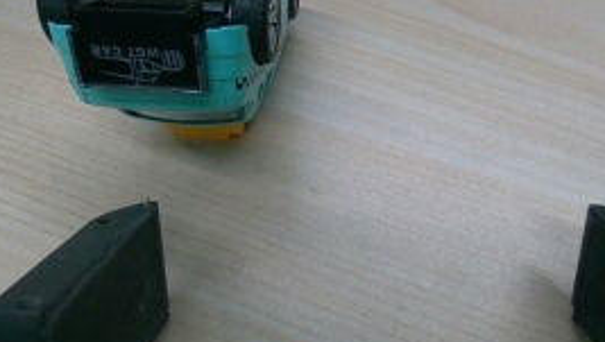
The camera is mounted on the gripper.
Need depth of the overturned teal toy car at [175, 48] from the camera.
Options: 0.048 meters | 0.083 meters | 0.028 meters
0.083 meters

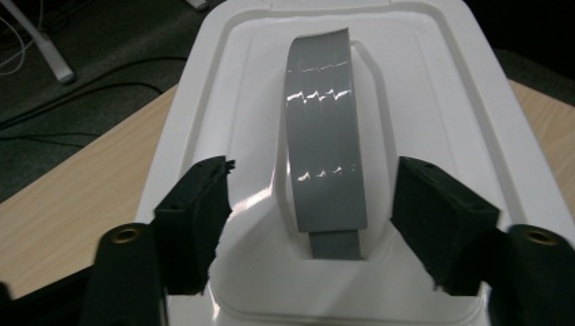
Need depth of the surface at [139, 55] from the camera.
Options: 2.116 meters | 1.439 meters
1.439 meters

